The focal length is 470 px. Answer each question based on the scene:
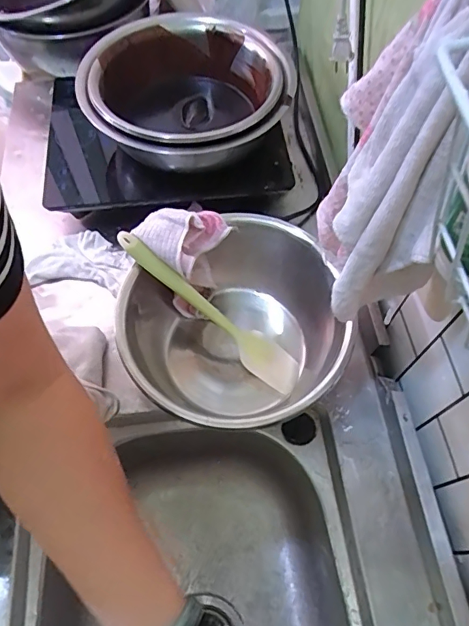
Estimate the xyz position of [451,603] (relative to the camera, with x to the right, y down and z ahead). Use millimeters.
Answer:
(216, 288, 471)

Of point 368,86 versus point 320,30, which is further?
point 320,30

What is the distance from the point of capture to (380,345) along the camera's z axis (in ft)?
1.951

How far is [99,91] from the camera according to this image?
607mm

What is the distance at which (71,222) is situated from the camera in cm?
69.9

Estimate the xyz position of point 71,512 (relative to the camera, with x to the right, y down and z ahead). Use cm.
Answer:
(-11.2, 13.8, 32.8)

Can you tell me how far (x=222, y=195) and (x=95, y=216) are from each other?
18.6 cm

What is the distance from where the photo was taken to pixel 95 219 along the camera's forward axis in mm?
682

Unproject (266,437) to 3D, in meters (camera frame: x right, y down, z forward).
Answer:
(0.040, 0.152, 0.579)

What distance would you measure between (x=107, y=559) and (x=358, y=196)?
0.307 metres

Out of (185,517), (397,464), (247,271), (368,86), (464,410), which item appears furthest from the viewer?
(185,517)

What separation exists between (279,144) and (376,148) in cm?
38.5

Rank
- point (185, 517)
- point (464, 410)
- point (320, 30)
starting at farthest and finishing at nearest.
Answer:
point (320, 30)
point (185, 517)
point (464, 410)

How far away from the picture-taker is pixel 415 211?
1.070ft

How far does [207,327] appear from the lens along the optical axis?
62.2 centimetres

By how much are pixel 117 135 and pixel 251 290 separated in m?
0.258

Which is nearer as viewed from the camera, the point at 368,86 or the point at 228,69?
the point at 368,86

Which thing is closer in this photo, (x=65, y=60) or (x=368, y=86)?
(x=368, y=86)

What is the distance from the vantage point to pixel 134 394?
0.585 meters

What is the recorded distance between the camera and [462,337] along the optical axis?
44.4cm

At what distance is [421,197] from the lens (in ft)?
1.037

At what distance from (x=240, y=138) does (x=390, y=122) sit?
0.318m

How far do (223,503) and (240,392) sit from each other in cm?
19.4
